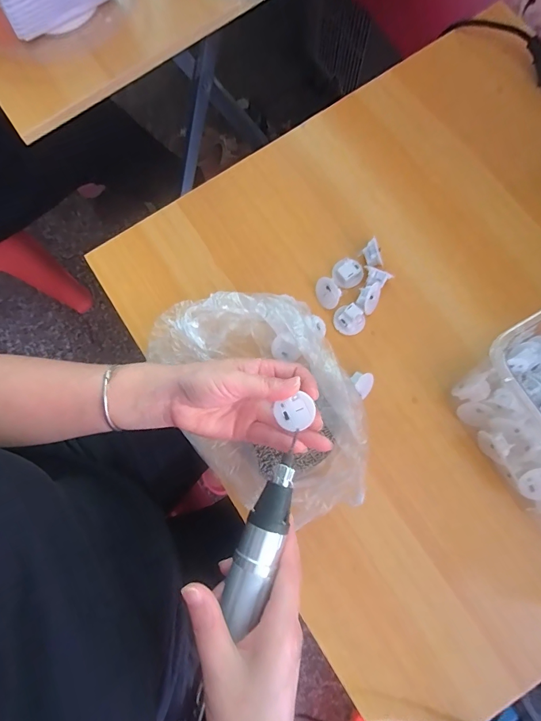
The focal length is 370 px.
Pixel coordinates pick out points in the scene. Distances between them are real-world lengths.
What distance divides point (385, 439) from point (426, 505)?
0.072 metres

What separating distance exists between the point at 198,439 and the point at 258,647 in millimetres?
175

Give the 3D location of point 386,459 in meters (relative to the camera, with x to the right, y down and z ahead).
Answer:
(0.115, 0.103, 0.370)

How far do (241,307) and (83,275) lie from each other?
824mm

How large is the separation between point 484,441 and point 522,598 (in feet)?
0.493

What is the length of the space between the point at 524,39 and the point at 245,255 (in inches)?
17.54

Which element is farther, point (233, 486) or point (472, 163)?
point (472, 163)

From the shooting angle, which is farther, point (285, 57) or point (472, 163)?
point (285, 57)

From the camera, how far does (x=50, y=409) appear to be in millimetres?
298

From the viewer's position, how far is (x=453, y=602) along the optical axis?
33.2 cm

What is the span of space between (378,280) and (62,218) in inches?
41.49

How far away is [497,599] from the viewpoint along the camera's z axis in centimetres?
33.6

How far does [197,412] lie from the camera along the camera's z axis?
0.302 metres

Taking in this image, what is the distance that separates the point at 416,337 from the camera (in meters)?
0.407

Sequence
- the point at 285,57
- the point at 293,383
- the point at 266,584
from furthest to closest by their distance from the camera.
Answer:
the point at 285,57 > the point at 293,383 > the point at 266,584

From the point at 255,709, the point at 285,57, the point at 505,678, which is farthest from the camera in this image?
the point at 285,57

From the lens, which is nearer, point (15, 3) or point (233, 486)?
point (233, 486)

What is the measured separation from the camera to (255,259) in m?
0.436

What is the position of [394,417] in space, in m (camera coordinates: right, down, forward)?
(0.126, 0.062, 0.383)

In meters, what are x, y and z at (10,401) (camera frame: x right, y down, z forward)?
(-0.209, 0.035, 0.290)

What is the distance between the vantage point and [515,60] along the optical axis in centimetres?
50.4

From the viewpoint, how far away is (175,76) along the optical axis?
100.0 centimetres

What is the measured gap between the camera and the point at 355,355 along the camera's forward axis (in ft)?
1.309
